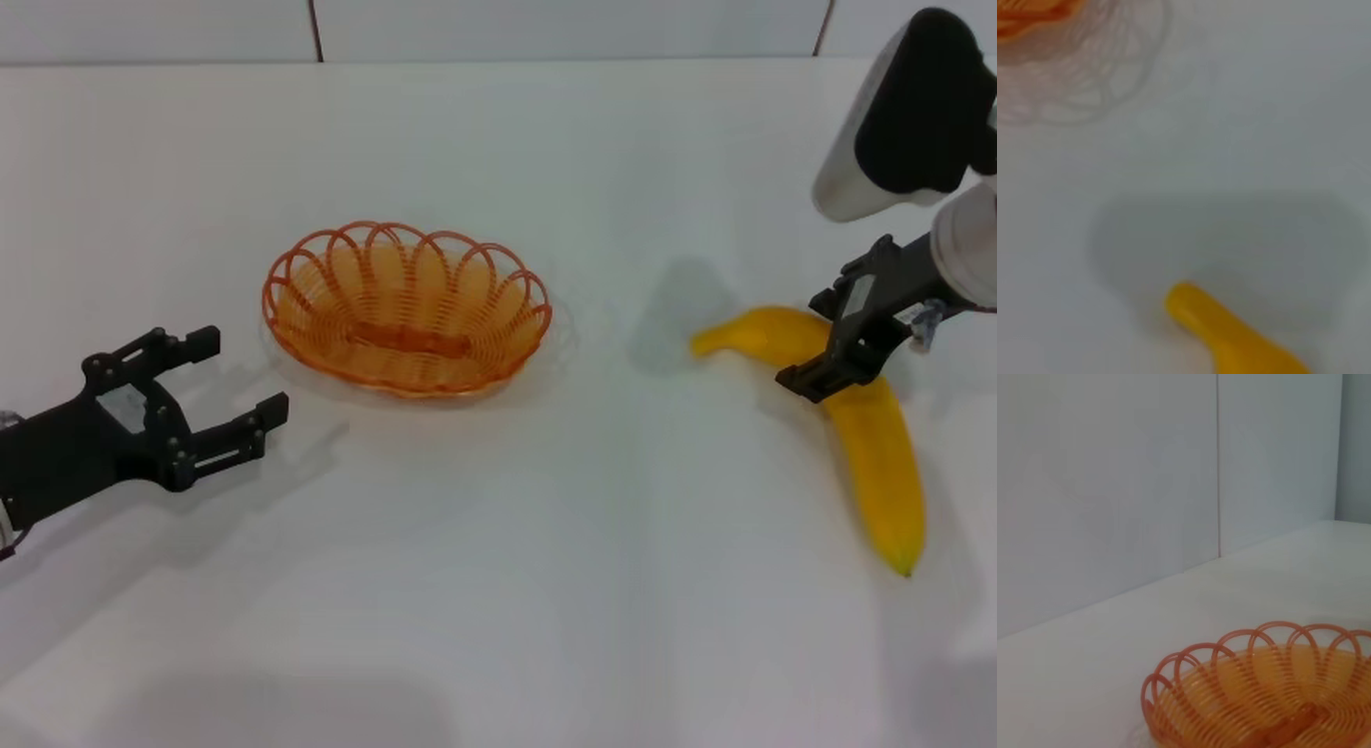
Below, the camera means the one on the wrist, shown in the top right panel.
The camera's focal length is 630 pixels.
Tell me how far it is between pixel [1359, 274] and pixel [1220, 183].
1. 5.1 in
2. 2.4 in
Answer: 2.
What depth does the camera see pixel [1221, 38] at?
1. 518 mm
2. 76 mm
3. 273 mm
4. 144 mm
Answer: 3.
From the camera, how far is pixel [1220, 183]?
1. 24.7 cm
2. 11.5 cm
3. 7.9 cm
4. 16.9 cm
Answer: 1.
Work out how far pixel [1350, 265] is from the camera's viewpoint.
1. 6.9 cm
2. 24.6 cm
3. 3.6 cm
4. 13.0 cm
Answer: 2.
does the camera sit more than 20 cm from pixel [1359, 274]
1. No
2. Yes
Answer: 2.
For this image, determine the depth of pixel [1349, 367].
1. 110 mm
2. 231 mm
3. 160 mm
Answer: 2.
